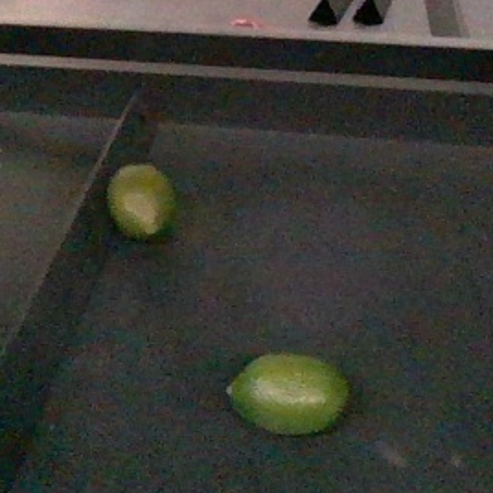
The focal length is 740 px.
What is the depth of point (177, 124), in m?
0.890
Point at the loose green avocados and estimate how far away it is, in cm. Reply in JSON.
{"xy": [289, 392], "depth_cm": 52.0}
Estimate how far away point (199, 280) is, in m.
0.668
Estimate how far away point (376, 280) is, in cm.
66.7
